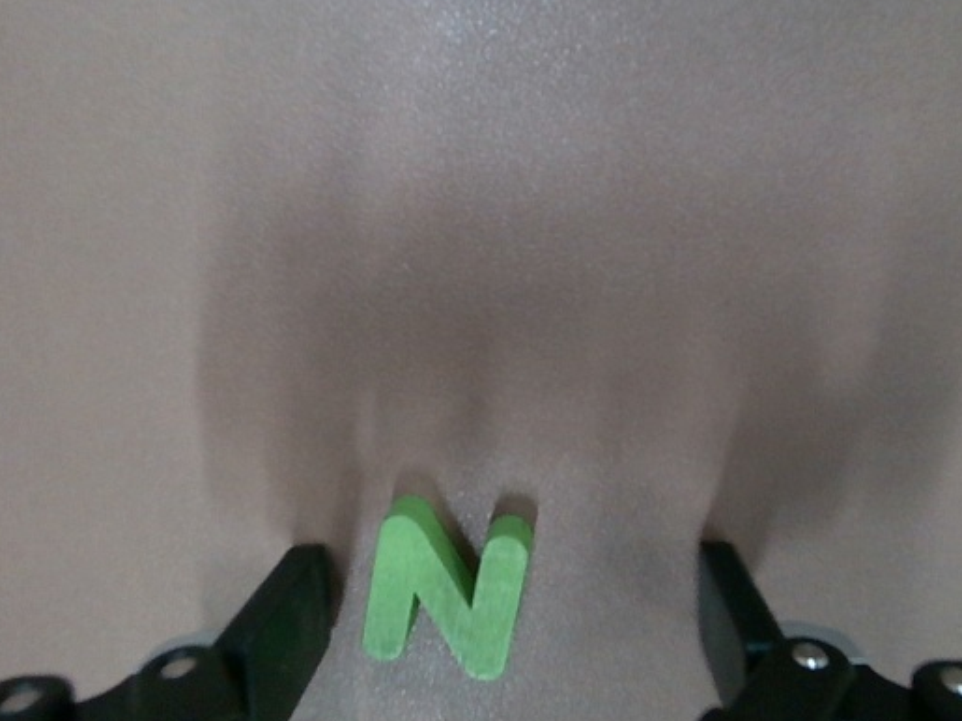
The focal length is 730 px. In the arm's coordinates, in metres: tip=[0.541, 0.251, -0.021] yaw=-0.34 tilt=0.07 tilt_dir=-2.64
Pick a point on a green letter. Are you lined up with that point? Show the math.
Green letter: at (415, 568)
Where the gripper would land: (511, 564)
Error right in the image ~ -0.016 m
Error up in the image ~ 0.011 m
Image right, in the arm's axes = (cos(yaw), sin(yaw)) = (cos(-0.34), sin(-0.34)) = (0.943, -0.333)
Image up, in the arm's axes = (-sin(yaw), cos(yaw)) = (0.333, 0.943)
Move = error right * image right + error up * image up = -0.016 * (0.943, -0.333) + 0.011 * (0.333, 0.943) = (-0.011, 0.016) m
New position = tip + move = (0.541, 0.251) + (-0.011, 0.016) = (0.530, 0.267) m
Length of the move = sqrt((-0.011)**2 + 0.016**2) = 0.019 m
Lined up (within 0.02 m)? 0.019 < 0.02, so yes
